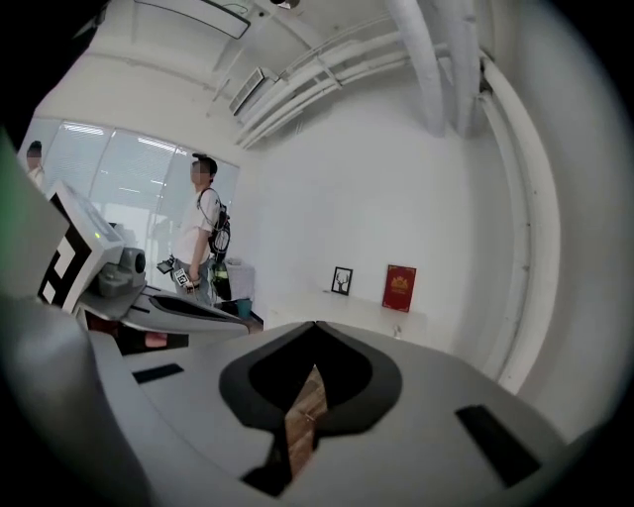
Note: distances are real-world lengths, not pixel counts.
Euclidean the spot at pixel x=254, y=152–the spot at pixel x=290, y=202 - 6.1 ft
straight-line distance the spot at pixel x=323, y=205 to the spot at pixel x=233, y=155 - 7.3 ft
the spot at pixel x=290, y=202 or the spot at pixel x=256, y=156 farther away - the spot at pixel x=256, y=156
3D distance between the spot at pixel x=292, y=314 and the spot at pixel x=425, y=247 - 2.7 ft
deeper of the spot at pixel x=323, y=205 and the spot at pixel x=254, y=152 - the spot at pixel x=254, y=152
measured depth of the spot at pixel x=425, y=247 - 2.6 ft
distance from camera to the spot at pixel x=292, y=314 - 2.1 ft
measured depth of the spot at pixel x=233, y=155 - 7.4 ft
